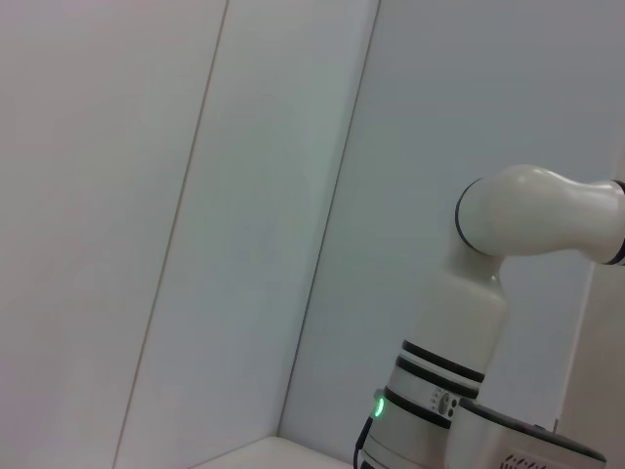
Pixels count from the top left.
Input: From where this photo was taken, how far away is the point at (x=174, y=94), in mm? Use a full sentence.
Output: In camera coordinates, the point at (x=174, y=94) has a depth of 551 mm.
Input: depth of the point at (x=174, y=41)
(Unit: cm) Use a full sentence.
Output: The point at (x=174, y=41) is at a depth of 53.8 cm.
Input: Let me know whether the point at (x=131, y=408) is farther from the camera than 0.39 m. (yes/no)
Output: yes
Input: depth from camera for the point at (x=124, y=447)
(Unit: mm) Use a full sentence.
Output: In this image, the depth of the point at (x=124, y=447) is roughly 595 mm.
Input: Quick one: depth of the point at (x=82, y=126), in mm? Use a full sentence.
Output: In camera coordinates, the point at (x=82, y=126) has a depth of 464 mm.
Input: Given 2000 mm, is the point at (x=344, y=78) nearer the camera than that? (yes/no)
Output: yes
